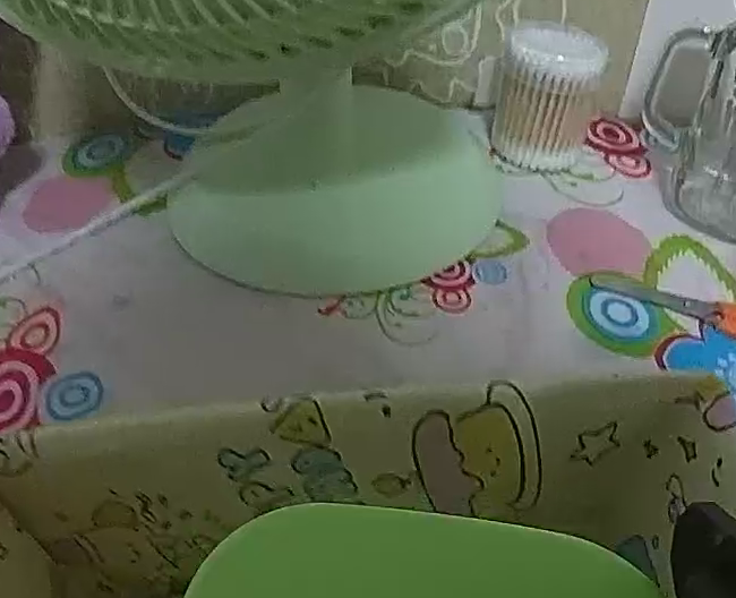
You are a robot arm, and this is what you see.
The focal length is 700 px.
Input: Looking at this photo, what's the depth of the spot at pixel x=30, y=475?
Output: The depth is 14.2 cm.
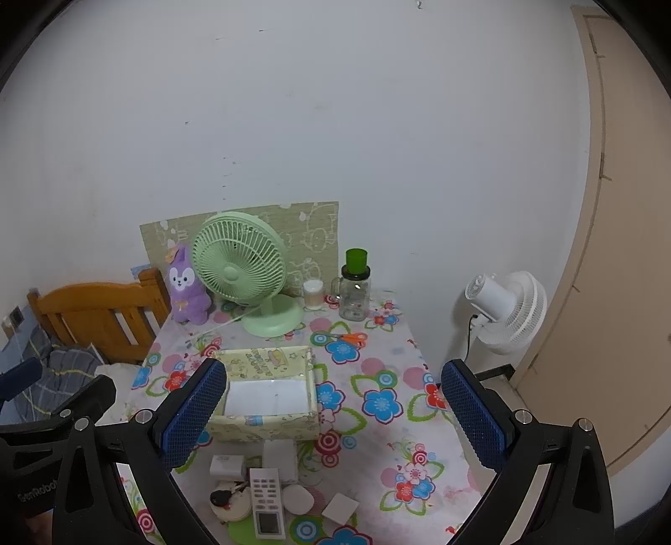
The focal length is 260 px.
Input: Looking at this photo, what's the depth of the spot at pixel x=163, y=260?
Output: The depth is 66.2 cm.
